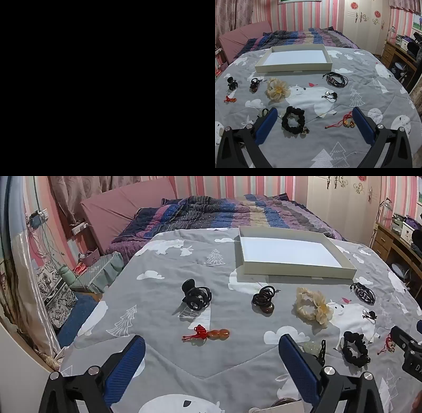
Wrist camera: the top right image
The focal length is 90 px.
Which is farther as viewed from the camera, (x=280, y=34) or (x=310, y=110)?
(x=280, y=34)

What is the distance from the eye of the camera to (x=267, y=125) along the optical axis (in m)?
0.08

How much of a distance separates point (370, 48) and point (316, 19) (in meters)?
1.92

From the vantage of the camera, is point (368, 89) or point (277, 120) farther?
point (368, 89)

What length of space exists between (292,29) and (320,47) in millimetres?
2606

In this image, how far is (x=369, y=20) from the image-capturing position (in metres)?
1.75

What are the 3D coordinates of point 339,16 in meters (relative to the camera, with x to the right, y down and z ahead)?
(0.654, -1.977, 2.072)

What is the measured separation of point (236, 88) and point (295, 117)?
0.939 feet

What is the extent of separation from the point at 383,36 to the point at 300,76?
3074 millimetres

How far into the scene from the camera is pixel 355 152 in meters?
0.14

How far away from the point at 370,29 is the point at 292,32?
214.1cm

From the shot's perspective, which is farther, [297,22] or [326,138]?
[297,22]

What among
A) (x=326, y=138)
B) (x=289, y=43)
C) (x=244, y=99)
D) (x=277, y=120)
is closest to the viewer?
(x=326, y=138)

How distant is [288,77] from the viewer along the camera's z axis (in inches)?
12.60

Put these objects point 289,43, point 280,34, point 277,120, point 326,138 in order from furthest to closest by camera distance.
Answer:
point 280,34 → point 289,43 → point 277,120 → point 326,138

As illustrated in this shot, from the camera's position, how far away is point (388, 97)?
265mm

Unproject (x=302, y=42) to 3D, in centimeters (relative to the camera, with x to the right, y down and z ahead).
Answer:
(-24.6, -63.9, 128.1)

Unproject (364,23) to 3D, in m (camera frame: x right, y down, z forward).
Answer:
(1.305, -1.643, 1.826)

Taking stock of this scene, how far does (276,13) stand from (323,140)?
3265mm

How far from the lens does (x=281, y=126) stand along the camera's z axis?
184 mm

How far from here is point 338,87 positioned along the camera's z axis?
295 mm

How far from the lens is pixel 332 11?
2094mm

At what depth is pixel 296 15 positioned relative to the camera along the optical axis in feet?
6.98
